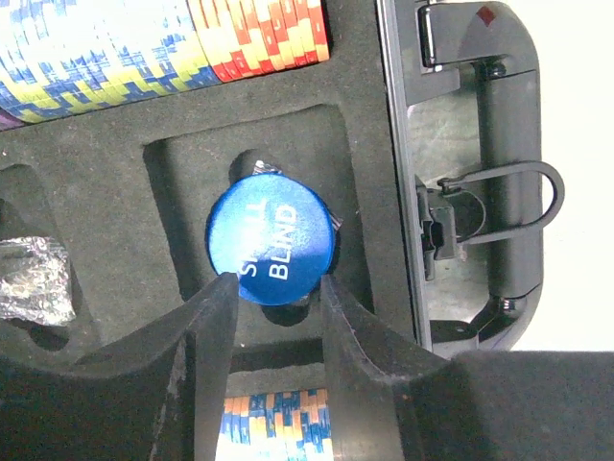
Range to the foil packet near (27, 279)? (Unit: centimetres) 17.4 centimetres
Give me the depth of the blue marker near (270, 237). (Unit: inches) 6.0 inches
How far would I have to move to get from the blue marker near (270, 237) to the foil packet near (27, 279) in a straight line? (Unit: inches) 4.4 inches
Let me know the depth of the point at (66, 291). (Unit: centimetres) 17.6 centimetres
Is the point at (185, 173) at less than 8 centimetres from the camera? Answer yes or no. No
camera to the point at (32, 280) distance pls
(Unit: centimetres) 17.5 centimetres
